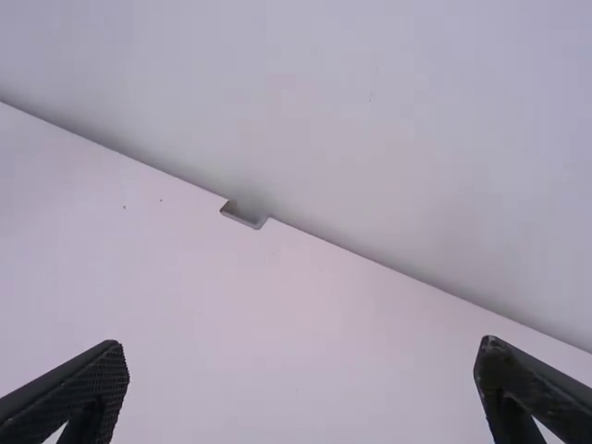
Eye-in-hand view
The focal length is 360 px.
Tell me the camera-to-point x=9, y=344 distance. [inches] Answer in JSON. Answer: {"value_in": 13.5}
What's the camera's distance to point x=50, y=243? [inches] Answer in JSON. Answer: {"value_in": 16.9}
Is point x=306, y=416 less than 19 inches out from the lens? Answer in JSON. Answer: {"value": true}
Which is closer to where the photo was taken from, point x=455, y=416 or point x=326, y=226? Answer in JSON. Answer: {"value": "point x=455, y=416"}
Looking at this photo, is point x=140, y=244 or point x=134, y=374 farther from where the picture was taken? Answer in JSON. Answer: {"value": "point x=140, y=244"}
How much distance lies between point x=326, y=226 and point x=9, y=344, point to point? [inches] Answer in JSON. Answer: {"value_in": 15.0}
